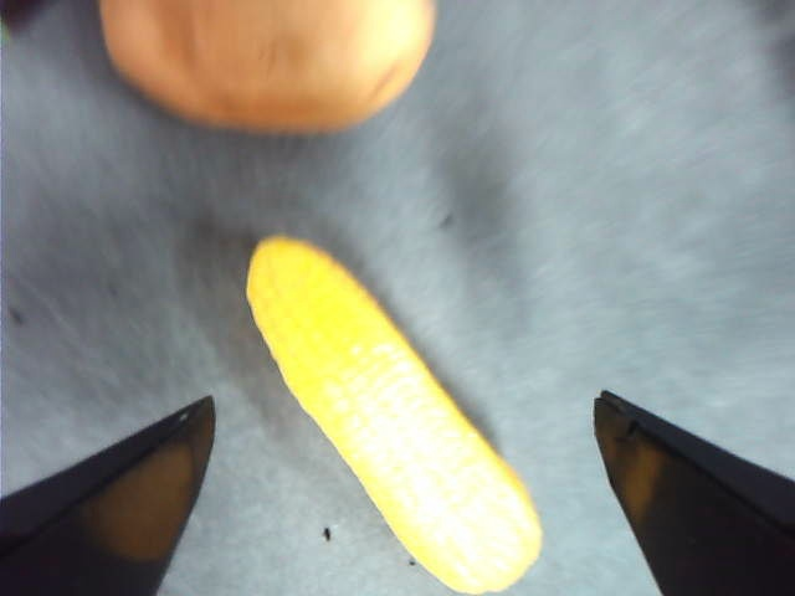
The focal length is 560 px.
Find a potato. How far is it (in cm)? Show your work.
Pixel: (266, 56)
Edge pixels: (114, 66), (420, 66)
Size in pixels = 420 - 114 = 306 px
Physical size ≈ 9.0 cm
Distance = focal length × physical size / size in pixels = 560 × 9.0 / 306 = 16.5 cm
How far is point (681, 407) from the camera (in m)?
0.247
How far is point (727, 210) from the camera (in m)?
0.257
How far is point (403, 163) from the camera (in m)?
0.217
